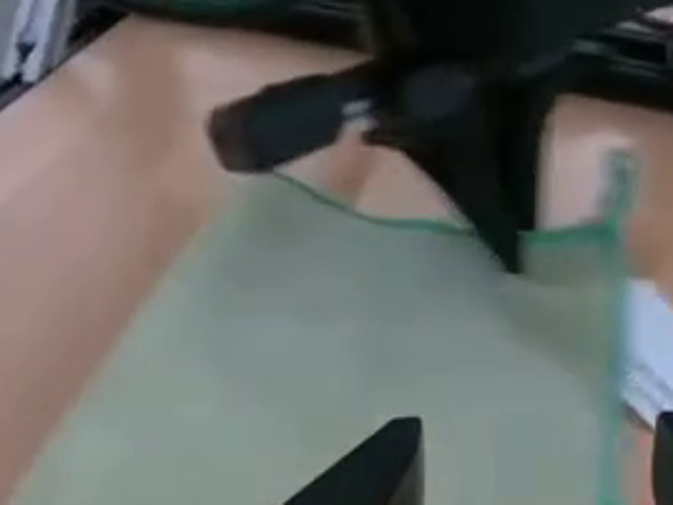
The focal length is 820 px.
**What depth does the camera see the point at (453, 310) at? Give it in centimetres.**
About 32.2 cm from the camera.

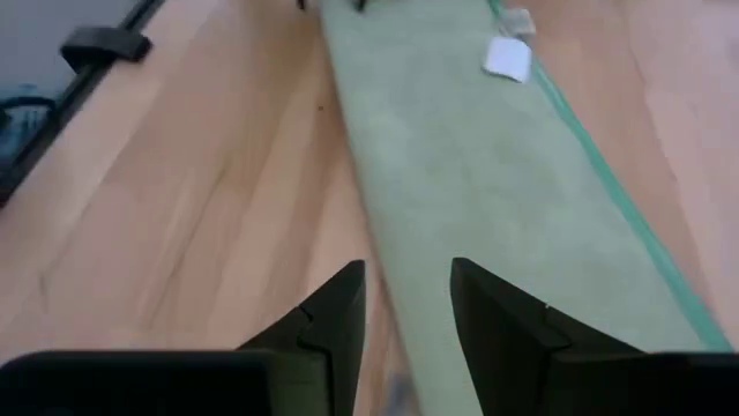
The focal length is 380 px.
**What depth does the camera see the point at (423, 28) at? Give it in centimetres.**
About 32.9 cm from the camera.

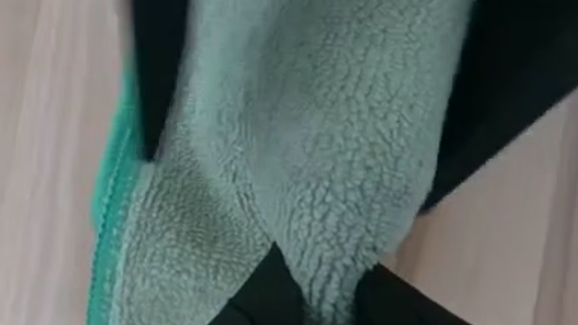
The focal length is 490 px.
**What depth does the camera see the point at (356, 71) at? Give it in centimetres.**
About 8.9 cm from the camera.

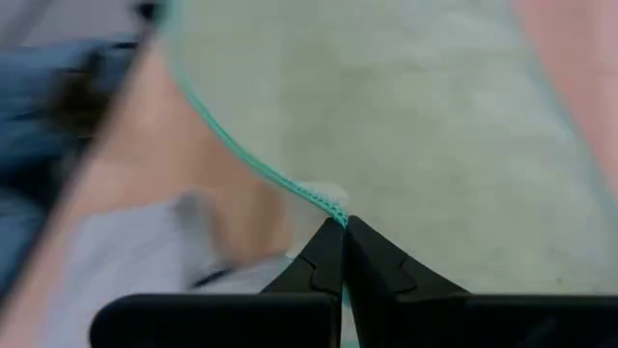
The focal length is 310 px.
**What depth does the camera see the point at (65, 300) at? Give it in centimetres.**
About 20.9 cm from the camera.

